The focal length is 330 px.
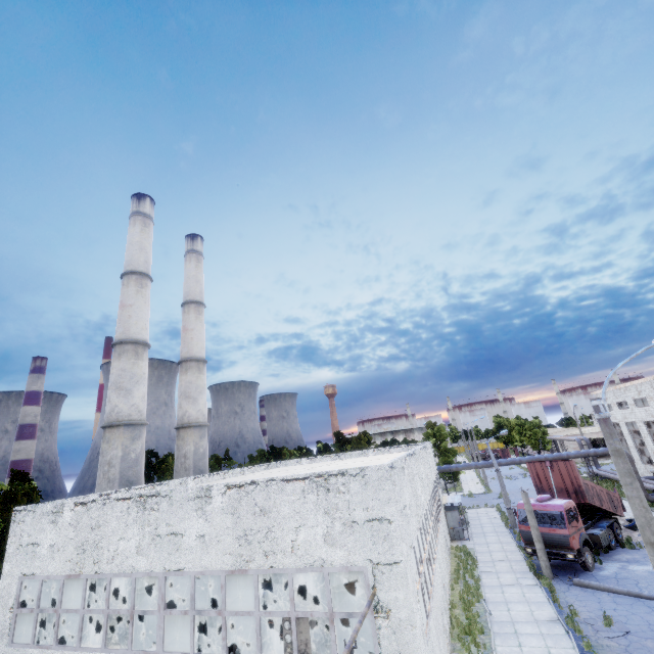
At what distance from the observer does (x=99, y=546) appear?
13.6 meters

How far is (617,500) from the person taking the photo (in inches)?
947

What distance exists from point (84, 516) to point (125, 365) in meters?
12.5

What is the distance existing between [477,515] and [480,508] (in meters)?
3.39

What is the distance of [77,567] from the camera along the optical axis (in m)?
13.6

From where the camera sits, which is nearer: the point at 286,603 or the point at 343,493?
the point at 343,493

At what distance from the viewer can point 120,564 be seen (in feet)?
42.6

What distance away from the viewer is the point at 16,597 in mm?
14297

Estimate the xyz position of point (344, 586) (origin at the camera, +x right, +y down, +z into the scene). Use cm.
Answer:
(118, 1713, 2162)

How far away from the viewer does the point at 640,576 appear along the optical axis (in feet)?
58.5

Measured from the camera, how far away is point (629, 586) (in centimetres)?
1708

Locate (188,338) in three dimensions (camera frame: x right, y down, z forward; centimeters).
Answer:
(-1367, 116, 3228)

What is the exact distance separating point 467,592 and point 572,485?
33.6ft

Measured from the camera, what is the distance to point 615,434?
280 inches

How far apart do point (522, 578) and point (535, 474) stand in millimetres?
7124

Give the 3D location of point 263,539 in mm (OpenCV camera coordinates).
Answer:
(-2223, 7381, 11383)

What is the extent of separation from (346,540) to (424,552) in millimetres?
5727

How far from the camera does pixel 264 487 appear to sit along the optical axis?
11.9 m

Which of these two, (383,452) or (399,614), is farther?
(383,452)

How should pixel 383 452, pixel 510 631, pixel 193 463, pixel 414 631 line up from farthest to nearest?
pixel 383 452 → pixel 193 463 → pixel 510 631 → pixel 414 631

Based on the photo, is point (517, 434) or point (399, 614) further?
point (517, 434)

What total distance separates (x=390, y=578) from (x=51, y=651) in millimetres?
14207

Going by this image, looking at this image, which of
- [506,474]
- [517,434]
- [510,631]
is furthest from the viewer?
[517,434]
